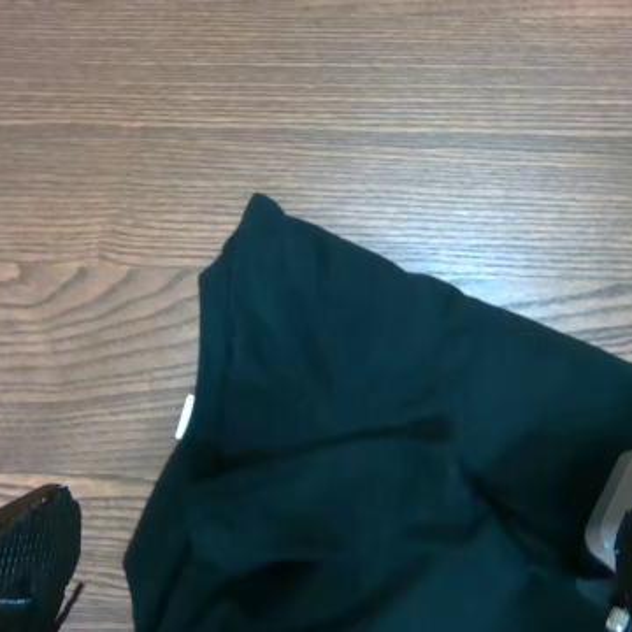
(1) How should I move, left or right, to get my gripper in line with the dark fabric @ [411, 429]? Answer in JSON.
Solution: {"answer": "right"}
(2) Moving forward 5.3 inches along where it's aimed, does the hand stay short of the dark fabric @ [411, 429]? Answer in JSON.
Solution: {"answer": true}
